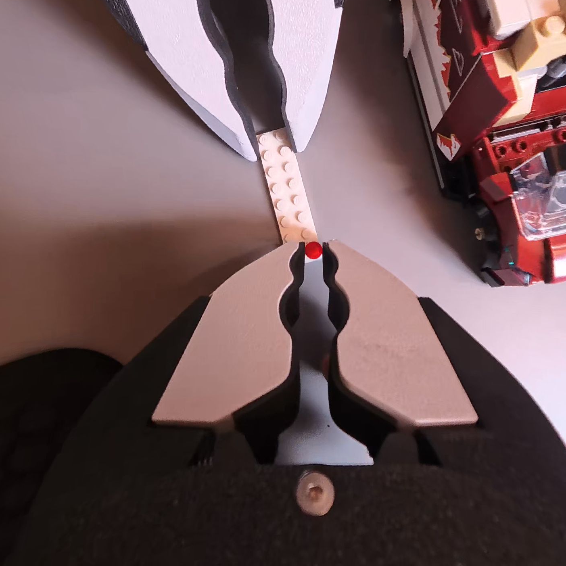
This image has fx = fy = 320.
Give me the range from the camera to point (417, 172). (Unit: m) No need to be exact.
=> 0.14
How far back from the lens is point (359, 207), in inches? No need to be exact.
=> 6
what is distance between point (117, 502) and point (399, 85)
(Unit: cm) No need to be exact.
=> 18
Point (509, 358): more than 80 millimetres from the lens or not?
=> Yes
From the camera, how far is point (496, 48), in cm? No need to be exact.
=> 8
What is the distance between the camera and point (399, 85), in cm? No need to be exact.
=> 15
